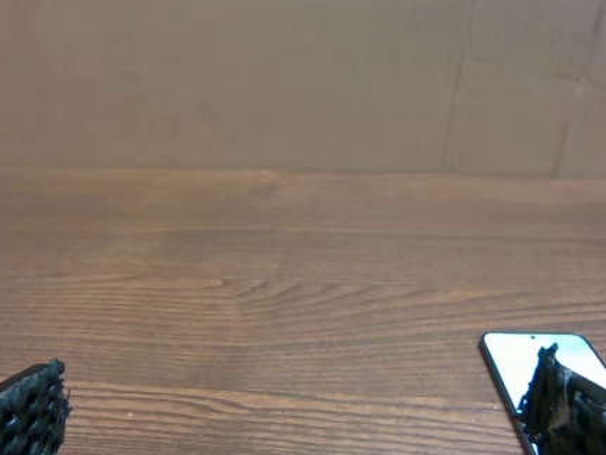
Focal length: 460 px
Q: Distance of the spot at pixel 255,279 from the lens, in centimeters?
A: 40.9 cm
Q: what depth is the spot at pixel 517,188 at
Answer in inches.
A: 22.8 in
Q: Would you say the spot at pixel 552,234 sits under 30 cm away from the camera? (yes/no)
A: no
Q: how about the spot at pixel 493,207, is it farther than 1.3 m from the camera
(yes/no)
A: no
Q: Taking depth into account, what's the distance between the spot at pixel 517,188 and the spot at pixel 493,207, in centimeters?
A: 7.2 cm
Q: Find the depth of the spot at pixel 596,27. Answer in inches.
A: 21.0 in
